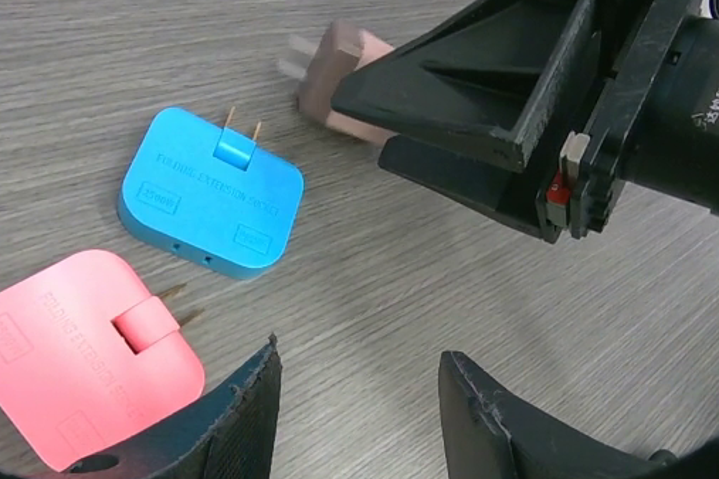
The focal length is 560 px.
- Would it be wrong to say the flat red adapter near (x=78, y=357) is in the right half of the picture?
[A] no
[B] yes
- B
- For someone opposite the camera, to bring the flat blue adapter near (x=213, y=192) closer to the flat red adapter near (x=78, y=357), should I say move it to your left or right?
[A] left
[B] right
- B
